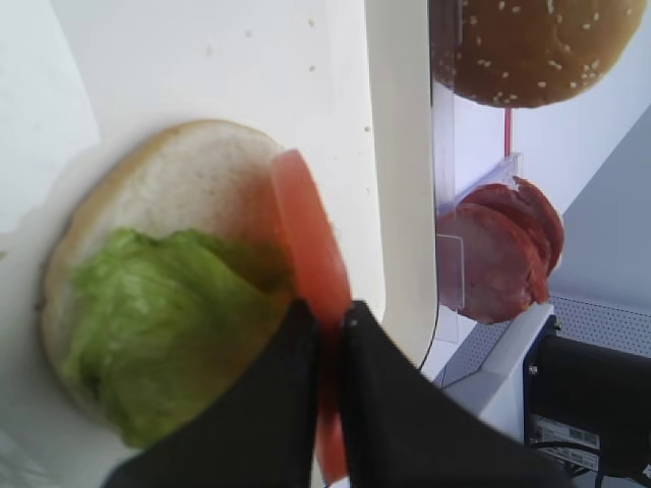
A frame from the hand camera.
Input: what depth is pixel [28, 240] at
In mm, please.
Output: 112
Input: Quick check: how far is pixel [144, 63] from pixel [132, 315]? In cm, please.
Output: 6.4
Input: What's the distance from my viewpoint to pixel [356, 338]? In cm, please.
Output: 9.6
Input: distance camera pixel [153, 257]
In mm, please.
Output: 112
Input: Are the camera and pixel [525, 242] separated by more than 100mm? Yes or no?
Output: yes
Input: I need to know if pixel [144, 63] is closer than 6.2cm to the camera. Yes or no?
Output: no
